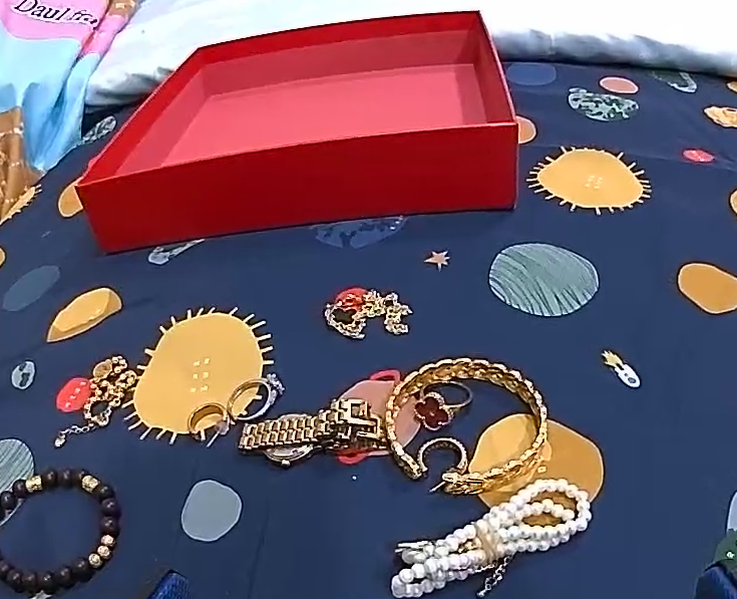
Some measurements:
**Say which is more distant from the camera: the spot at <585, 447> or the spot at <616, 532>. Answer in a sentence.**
My answer is the spot at <585, 447>.

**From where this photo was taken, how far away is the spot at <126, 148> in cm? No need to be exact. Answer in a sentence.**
The camera is 38 cm from the spot at <126, 148>.

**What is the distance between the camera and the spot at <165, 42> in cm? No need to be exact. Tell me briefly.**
Roughly 57 cm from the viewpoint.

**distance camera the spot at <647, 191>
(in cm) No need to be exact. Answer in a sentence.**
It's about 32 cm away.

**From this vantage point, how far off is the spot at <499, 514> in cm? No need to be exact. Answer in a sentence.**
The spot at <499, 514> sits about 18 cm away.

